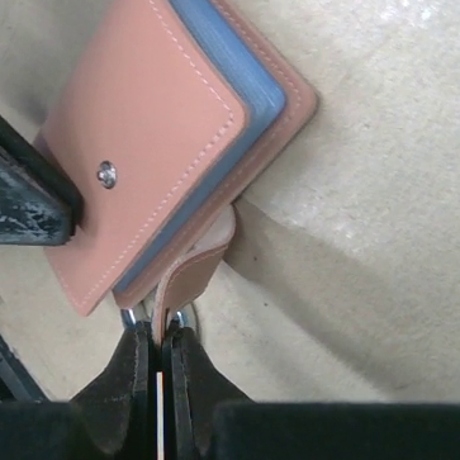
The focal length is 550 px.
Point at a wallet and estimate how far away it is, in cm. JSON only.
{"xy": [188, 102], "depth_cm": 14.6}
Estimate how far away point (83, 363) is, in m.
0.24
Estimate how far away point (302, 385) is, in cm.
16.7
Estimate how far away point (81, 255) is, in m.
0.19
